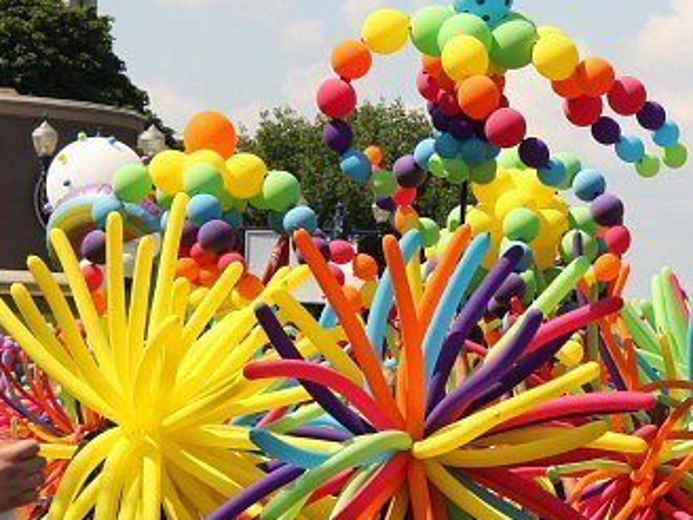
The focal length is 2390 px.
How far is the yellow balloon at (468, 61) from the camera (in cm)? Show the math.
Opposite edges: (441, 59), (489, 59)
Real size ≈ 30.6 cm
Size in pixels = 489 - 441 = 48 px
Distance from the camera = focal length × real size / size in pixels = 2390 × 30.6 / 48 = 1523.6 cm
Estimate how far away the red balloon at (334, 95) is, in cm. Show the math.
Opposite edges: (336, 76), (336, 119)
Real size ≈ 29.2 cm
Size in pixels = 119 - 76 = 43 px
Distance from the camera = focal length × real size / size in pixels = 2390 × 29.2 / 43 = 1623.0 cm
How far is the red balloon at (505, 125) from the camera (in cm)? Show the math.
Opposite edges: (483, 127), (526, 127)
Real size ≈ 27.9 cm
Size in pixels = 526 - 483 = 43 px
Distance from the camera = focal length × real size / size in pixels = 2390 × 27.9 / 43 = 1550.7 cm
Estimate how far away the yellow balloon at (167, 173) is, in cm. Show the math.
Opposite edges: (172, 149), (172, 196)
Real size ≈ 31.1 cm
Size in pixels = 196 - 149 = 47 px
Distance from the camera = focal length × real size / size in pixels = 2390 × 31.1 / 47 = 1581.5 cm
